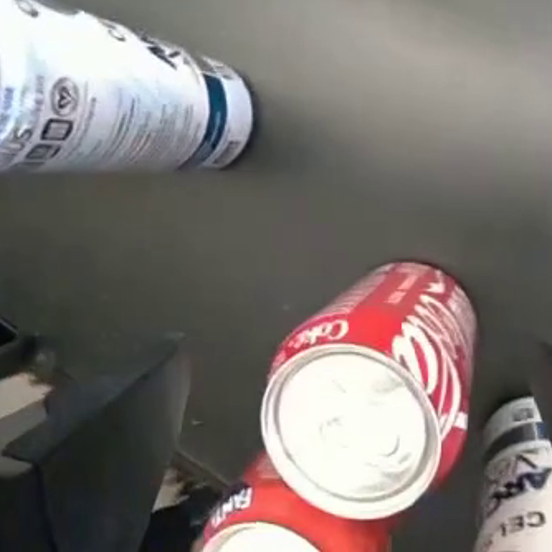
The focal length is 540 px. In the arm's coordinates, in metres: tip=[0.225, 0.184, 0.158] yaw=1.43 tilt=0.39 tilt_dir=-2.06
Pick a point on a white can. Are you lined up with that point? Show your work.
White can: pixel (524, 488)
Going straight down, the gripper lands at: (455, 227)
Offset right in the image ≈ 0.039 m
Offset up in the image ≈ -0.083 m
Image right, in the arm's axes = (cos(yaw), sin(yaw)) = (cos(1.43), sin(1.43)) = (0.140, 0.990)
Image up, in the arm's axes = (-sin(yaw), cos(yaw)) = (-0.990, 0.140)
Move = offset right · image right + offset up · image up = 0.039 · (0.140, 0.990) + (-0.083) · (-0.990, 0.140) = (0.088, 0.027) m
Goal = tip + move = (0.225, 0.184) + (0.088, 0.027) = (0.313, 0.211) m
Distance to move = √(0.088² + 0.027²) = 0.092 m
Lined up (within 0.02 m)? 0.092 ≥ 0.02, so no
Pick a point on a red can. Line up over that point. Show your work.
Red can: pixel (375, 395)
Going straight down, the gripper lands at: (455, 227)
Offset right in the image ≈ -0.004 m
Offset up in the image ≈ -0.026 m
Image right, in the arm's axes = (cos(yaw), sin(yaw)) = (cos(1.43), sin(1.43)) = (0.140, 0.990)
Image up, in the arm's axes = (-sin(yaw), cos(yaw)) = (-0.990, 0.140)
Move = offset right · image right + offset up · image up = -0.004 · (0.140, 0.990) + (-0.026) · (-0.990, 0.140) = (0.025, -0.008) m
Goal = tip + move = (0.225, 0.184) + (0.025, -0.008) = (0.250, 0.176) m
Distance to move = √(0.025² + (-0.008)²) = 0.026 m
Lined up before moving (within 0.02 m)? 0.026 ≥ 0.02, so no
